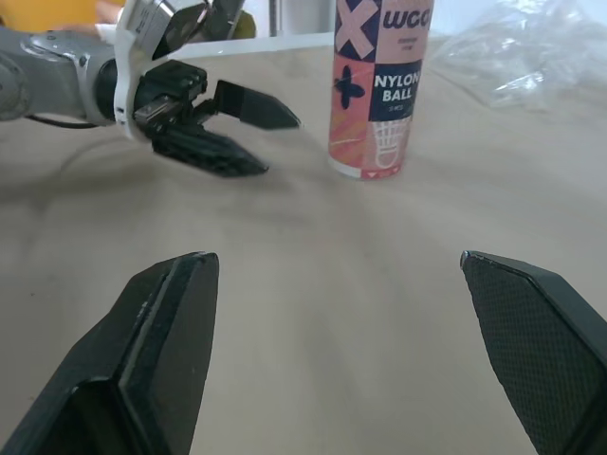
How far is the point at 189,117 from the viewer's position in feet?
0.878

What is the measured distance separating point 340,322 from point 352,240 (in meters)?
0.068

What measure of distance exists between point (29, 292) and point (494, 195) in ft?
1.050

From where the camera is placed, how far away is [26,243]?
0.802 feet

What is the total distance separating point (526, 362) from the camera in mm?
74

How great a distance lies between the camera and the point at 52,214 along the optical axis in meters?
0.268

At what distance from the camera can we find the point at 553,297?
0.224ft

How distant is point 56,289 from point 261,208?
0.446 ft

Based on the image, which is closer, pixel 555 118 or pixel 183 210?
pixel 183 210

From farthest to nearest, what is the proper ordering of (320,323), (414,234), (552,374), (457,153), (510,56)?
(510,56), (457,153), (414,234), (320,323), (552,374)

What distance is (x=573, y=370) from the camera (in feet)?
0.201

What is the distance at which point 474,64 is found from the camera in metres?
0.492

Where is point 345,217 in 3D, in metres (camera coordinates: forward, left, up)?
(0.265, -0.030, 0.009)

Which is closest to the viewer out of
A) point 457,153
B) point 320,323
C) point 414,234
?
point 320,323

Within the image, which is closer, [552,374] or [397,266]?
[552,374]

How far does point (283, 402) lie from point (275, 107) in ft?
0.709

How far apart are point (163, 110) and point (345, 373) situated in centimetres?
19.5

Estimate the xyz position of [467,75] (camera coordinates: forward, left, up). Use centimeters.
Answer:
(49.3, -21.8, 20.6)

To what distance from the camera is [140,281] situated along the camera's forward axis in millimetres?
72

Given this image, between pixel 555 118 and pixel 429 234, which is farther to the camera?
pixel 555 118

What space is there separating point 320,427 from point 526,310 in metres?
0.107

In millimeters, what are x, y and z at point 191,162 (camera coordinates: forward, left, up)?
(242, 73, 44)

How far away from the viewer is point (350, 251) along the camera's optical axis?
23.6cm
